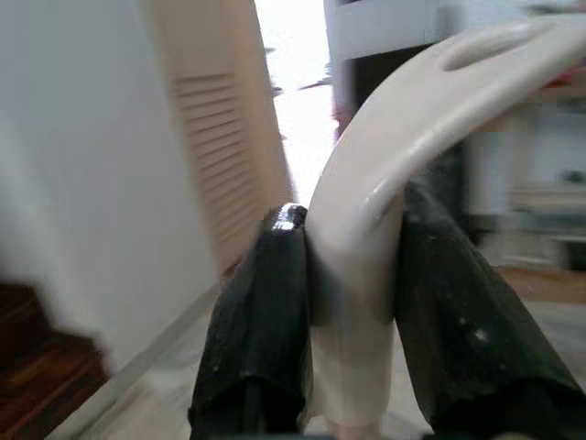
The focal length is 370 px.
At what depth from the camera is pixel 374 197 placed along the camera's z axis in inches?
2.50

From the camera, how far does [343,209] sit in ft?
0.221

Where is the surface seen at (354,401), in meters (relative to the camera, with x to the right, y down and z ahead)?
(0.016, 0.050, 0.098)

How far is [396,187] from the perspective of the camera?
63mm

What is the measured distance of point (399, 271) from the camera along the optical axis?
0.073m

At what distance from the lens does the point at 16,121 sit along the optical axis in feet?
2.809

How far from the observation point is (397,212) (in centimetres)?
6.8

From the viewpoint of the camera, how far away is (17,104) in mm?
859

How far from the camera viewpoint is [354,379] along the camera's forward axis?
3.65 inches

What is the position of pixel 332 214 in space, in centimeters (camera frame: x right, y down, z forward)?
(0.7, 0.0, 6.9)

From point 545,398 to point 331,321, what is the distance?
5.0 centimetres

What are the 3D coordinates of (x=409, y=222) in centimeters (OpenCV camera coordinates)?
(2.2, 0.2, 6.9)

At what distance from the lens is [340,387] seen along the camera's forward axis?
0.309 feet
